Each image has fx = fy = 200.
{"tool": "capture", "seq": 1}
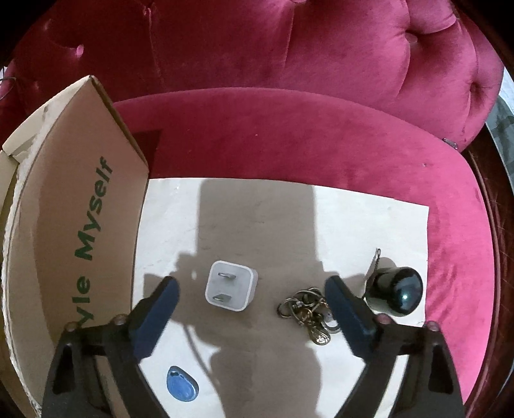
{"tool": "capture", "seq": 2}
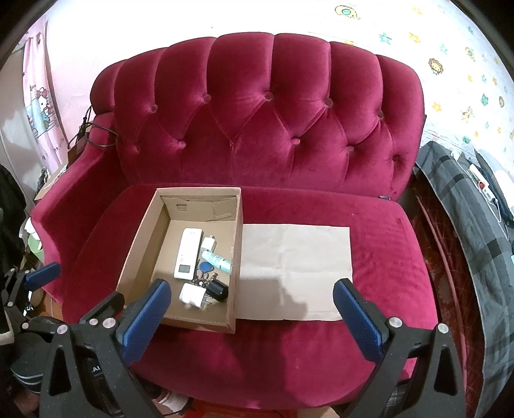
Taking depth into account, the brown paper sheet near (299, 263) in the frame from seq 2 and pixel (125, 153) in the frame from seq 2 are 703mm apart.
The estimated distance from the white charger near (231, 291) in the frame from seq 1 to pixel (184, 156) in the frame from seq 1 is 134mm.
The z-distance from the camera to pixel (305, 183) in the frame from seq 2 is 620mm.
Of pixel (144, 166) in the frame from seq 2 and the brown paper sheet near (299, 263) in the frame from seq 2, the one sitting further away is pixel (144, 166) in the frame from seq 2.
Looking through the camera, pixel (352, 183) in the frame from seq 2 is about 597mm away.
